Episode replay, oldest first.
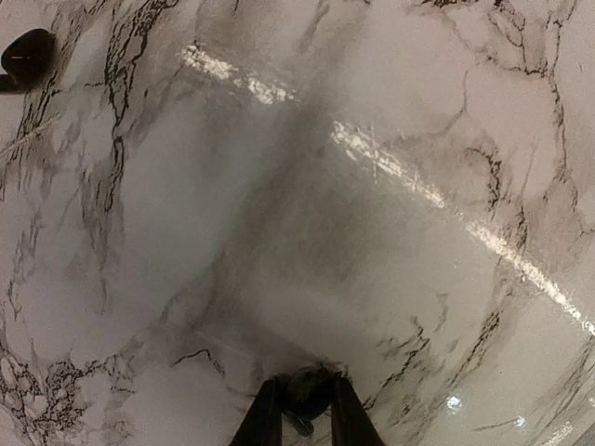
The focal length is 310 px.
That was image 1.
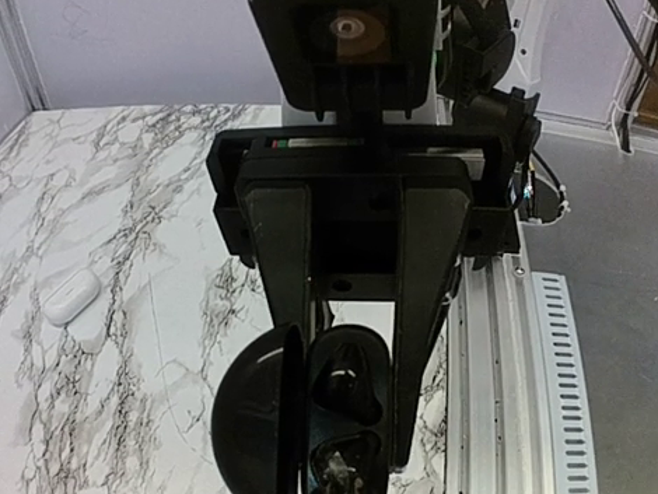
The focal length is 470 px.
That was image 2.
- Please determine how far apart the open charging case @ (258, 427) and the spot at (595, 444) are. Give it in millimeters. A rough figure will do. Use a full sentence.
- In the real scene, the open charging case @ (258, 427) and the spot at (595, 444) are separated by 354 mm, point to point.
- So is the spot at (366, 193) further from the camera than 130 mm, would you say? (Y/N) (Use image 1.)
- N
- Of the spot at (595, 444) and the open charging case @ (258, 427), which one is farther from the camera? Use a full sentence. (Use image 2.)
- Depth comparison of the open charging case @ (258, 427) and the spot at (595, 444): the farther is the spot at (595, 444).
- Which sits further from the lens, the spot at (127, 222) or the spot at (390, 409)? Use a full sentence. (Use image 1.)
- Checking the spot at (390, 409) against the spot at (127, 222), the farther from the camera turns out to be the spot at (390, 409).
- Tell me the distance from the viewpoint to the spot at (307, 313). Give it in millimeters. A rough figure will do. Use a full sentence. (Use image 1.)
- The distance between the lens and the spot at (307, 313) is 86 mm.
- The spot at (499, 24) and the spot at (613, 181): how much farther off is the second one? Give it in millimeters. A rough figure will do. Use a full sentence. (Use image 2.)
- From the camera, the spot at (613, 181) is more distant than the spot at (499, 24) by 319 mm.
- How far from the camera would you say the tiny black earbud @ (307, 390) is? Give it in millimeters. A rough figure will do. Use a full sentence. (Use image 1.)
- The estimated depth of the tiny black earbud @ (307, 390) from the camera is 92 mm.
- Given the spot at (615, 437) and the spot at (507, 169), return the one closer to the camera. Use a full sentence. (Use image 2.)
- When the spot at (615, 437) and the spot at (507, 169) are compared by distance to the camera, the closer is the spot at (507, 169).
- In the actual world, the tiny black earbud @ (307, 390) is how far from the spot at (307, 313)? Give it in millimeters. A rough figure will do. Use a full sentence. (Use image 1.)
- The estimated distance from the spot at (307, 313) to the tiny black earbud @ (307, 390) is 29 mm.
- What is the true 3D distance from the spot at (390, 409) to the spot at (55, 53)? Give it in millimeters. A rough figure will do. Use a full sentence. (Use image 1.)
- Measured point to point, the spot at (390, 409) and the spot at (55, 53) are 161 mm apart.
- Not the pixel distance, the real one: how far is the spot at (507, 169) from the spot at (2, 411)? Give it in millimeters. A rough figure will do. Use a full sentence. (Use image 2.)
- The real-world distance between the spot at (507, 169) and the spot at (2, 411) is approximately 449 mm.
